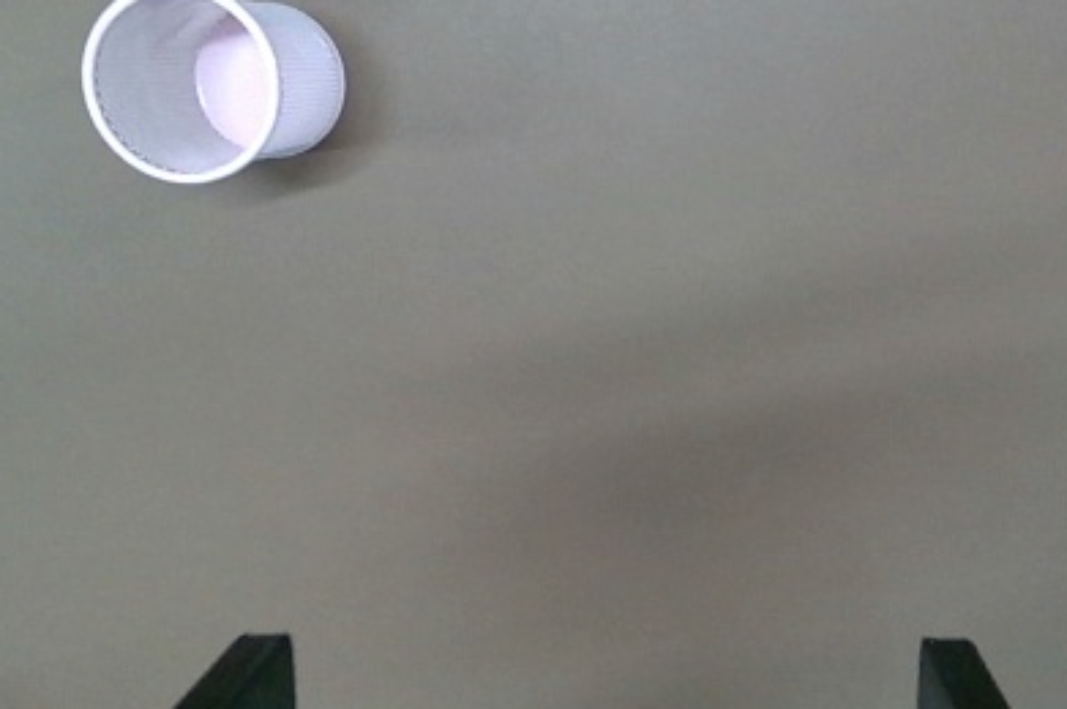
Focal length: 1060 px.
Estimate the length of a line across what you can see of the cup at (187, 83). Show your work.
Actual size ≈ 11.8 cm
Edges: (83, 83), (342, 83)
Apparent size = 342 - 83 = 259 px
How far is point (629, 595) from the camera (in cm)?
61.3
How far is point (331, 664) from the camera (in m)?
0.627
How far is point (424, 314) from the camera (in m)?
0.585
